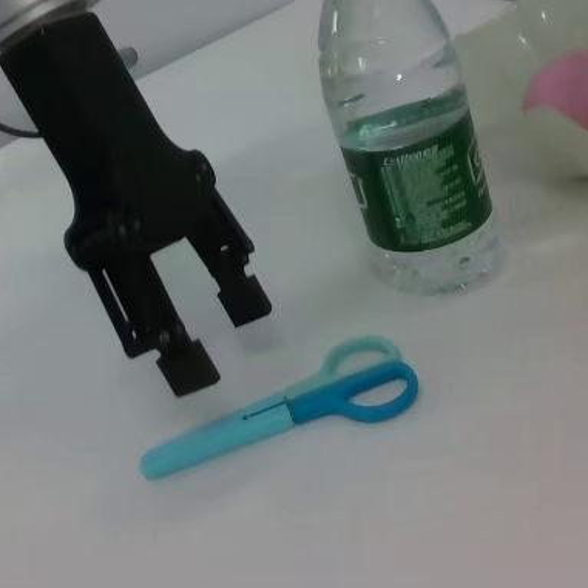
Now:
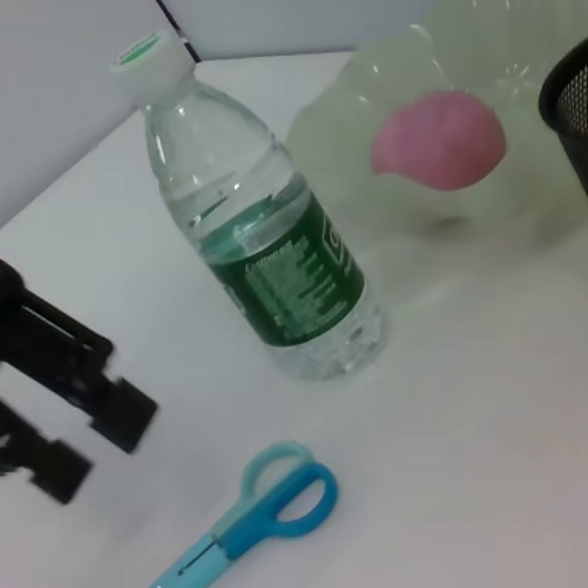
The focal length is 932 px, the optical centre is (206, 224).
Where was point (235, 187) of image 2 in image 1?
[397, 77]
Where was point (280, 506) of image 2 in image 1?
[356, 391]
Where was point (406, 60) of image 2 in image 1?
[579, 14]
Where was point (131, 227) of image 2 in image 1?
[247, 119]
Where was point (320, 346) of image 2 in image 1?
[428, 261]
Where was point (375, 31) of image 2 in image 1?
out of view
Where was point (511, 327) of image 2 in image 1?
out of view
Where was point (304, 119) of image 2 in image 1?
[461, 46]
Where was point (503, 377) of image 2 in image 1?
out of view
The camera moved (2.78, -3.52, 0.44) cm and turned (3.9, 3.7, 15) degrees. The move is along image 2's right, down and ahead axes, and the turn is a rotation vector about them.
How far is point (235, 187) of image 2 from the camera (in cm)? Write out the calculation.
Same point in image 1: (397, 77)
Lens distortion: small
Without the rotation = (397, 77) rotated by (-3.9, -3.7, -15) degrees = (299, 106)
Shift in y = 106 - 187 = -81 px
Pixels from centre = 106 - 224 = -118 px
Depth = (focal length * move down - pixels from centre * move ahead) / shift = (932 * (-3.52) - (-118) * 0.44) / (-81) = (-3280.64 - (-51.92)) / (-81) = -3228.72 / (-81) = 39.9 cm
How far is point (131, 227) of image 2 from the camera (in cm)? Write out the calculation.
Same point in image 1: (247, 119)
Lens distortion: small
Without the rotation = (247, 119) rotated by (-3.9, -3.7, -15) degrees = (167, 183)
Shift in y = 183 - 227 = -44 px
Pixels from centre = 183 - 224 = -41 px
Depth = (focal length * move down - pixels from centre * move ahead) / shift = (932 * (-3.52) - (-41) * 0.44) / (-44) = (-3280.64 - (-18.04)) / (-44) = -3262.6 / (-44) = 74.1 cm
